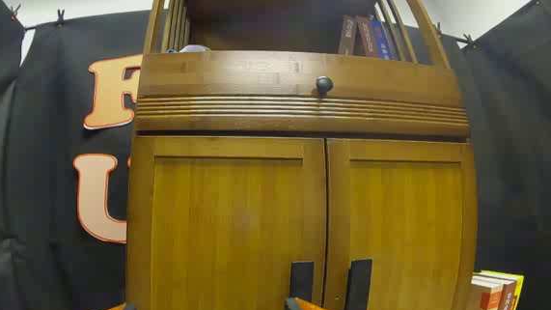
The brown wooden shoe cabinet located at (303, 113) has a depth from the camera of 18.0 inches.
In this image, the depth of the surface at (318, 64) is roughly 19.1 inches.
Given the surface at (172, 70) and the surface at (259, 5), the farther one from the lens is the surface at (259, 5).
The image puts the surface at (431, 192) at a depth of 17.1 inches.
Seen from the camera, the surface at (279, 10) lies at a depth of 34.3 inches.
The range from the camera to the surface at (225, 237) is 15.9 inches.
The image puts the surface at (21, 174) at a depth of 30.1 inches.
